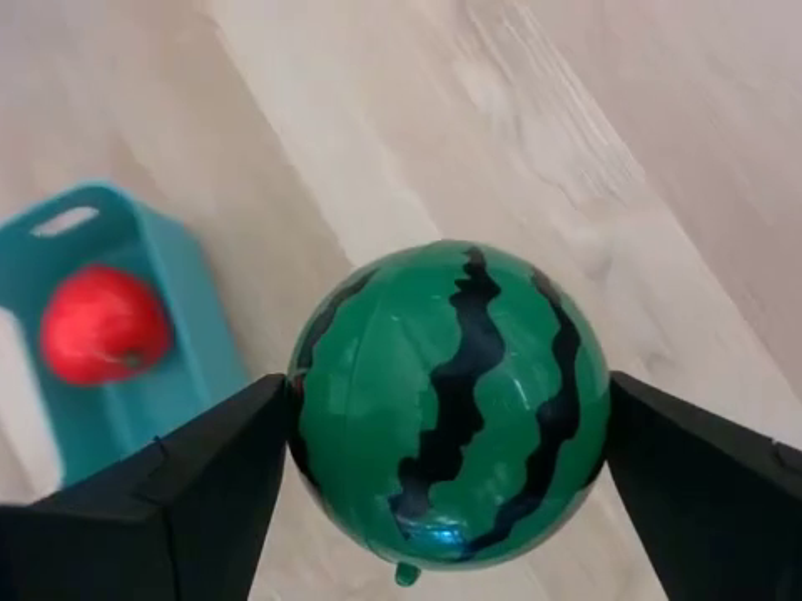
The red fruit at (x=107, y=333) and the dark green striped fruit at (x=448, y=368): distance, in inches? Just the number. 8.7
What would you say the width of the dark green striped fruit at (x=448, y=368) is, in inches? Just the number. 2.0
